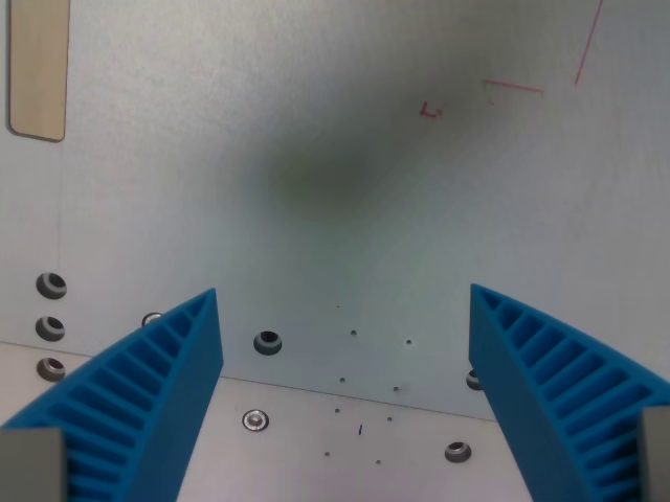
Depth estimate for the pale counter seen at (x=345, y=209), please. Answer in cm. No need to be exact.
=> 38
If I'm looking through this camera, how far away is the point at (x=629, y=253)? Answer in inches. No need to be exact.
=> 15
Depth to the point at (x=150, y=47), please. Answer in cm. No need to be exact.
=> 33
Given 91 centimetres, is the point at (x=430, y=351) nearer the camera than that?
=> yep
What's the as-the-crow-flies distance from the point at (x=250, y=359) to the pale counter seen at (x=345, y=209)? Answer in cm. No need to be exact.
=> 12
